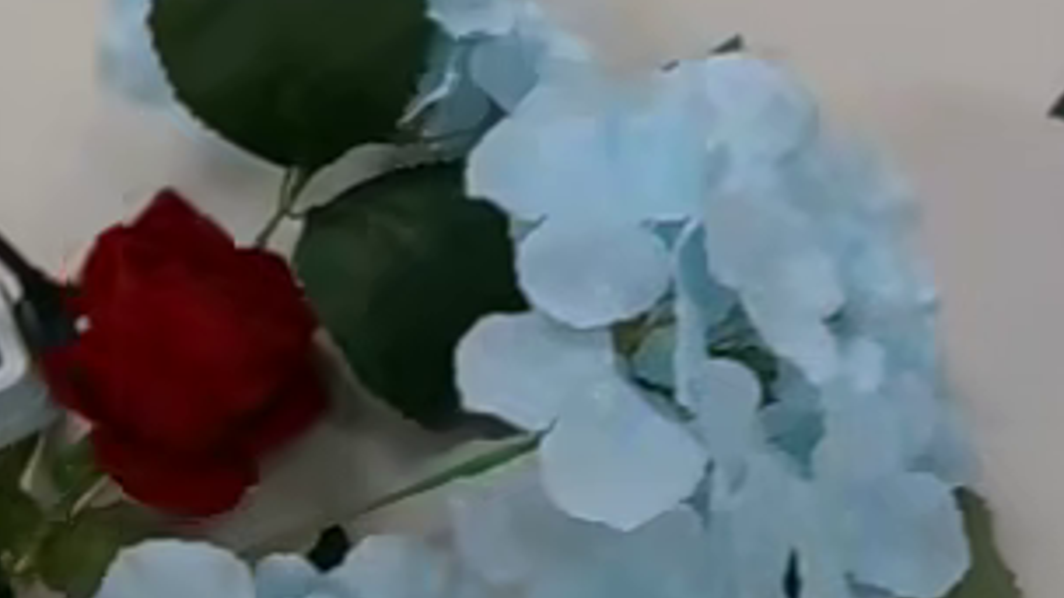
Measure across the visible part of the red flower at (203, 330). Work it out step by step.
Actual span ≈ 8.0 cm
Opposite edges: (94, 445), (276, 256)
Span in pixels = √((276 − 94)² + (445 − 256)²) = 262 px
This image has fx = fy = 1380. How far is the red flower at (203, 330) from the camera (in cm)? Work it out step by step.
Distance from the camera = focal length × actual span / span in pixels = 1380 × 8.0 / 262 = 42.1 cm
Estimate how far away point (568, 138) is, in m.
0.349
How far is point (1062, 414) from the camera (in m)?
0.354
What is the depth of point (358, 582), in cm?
32.6
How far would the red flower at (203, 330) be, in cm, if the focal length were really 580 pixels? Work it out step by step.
Distance from the camera = focal length × actual span / span in pixels = 580 × 8.0 / 262 = 17.7 cm
